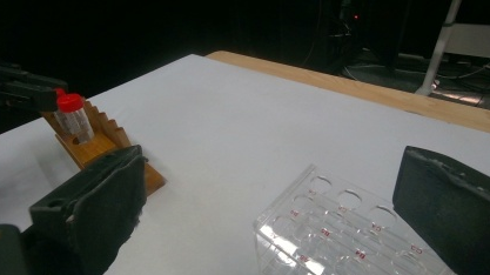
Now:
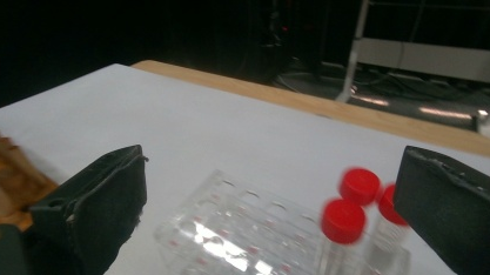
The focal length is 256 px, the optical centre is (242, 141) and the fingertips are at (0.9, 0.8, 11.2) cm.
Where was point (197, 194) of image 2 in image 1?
[293, 188]
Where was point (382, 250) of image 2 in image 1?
out of view
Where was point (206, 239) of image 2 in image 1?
[303, 234]
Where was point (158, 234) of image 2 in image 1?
[256, 225]
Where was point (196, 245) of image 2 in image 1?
[294, 239]
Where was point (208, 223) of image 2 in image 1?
[304, 218]
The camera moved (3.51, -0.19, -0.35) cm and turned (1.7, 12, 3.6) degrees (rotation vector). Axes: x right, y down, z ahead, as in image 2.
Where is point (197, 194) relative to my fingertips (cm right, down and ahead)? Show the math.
In image 1: (293, 188)
Lens distortion: small
With the camera's turn undone = (293, 188) rotated by (-1.7, -12, -3.6) degrees = (242, 193)
Shift in x = 242 - 197 = 45 px
Pixels from centre = 242 - 242 = 0 px
Depth = (focal length * move right - pixels from centre * move ahead) / shift = (256 * 3.51 - 0 * (-0.35)) / 45 = (898.56 - 0) / 45 = 898.56 / 45 = 20.0 cm
Right of the camera = (x - centre x) * depth / focal length = (197 - 242) * 20.0 / 256 = -3.5 cm
Down from the camera = (y - centre y) * depth / focal length = (194 - 141) * 20.0 / 256 = 4.1 cm
Offset = (right, down, depth) - fingertips = (-3.5, 4.1, 20.0) - (0.9, 0.8, 11.2) = (-4.4, 3.3, 8.8) cm
Between the fingers? no
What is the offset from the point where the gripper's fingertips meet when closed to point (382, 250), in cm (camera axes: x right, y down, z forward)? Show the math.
In image 1: out of view, so can't triangulate
Depth ≈ 14.9 cm
Right of the camera ≈ 8.3 cm
Down from the camera ≈ 6.5 cm
Offset = (right, down, depth) - fingertips = (8.3, 6.5, 14.9) - (0.9, 0.8, 11.2) = (7.4, 5.7, 3.7) cm
Between the fingers? no
